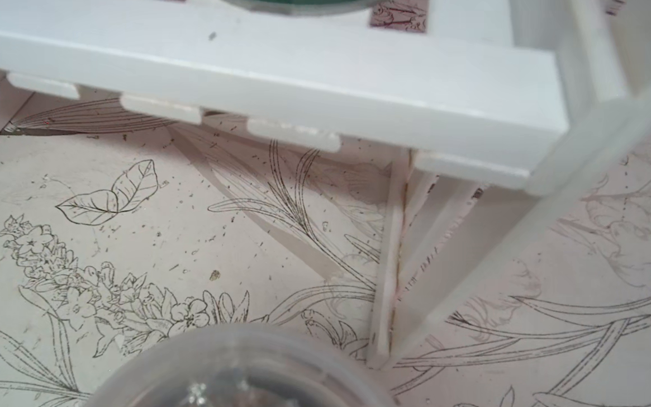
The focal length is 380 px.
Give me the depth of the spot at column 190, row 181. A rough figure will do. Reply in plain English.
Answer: From the lens, the spot at column 190, row 181 is about 23 centimeters away.
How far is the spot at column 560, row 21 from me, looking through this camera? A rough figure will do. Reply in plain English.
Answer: Relative to the camera, the spot at column 560, row 21 sits at a depth of 9 centimeters.
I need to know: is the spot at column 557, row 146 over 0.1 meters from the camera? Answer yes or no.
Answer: No.
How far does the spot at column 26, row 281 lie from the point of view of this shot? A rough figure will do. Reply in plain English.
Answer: From where the picture was taken, the spot at column 26, row 281 is about 18 centimeters away.
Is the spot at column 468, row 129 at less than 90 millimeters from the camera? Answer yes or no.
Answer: Yes.
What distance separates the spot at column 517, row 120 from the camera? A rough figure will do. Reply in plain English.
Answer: From the lens, the spot at column 517, row 120 is about 7 centimeters away.
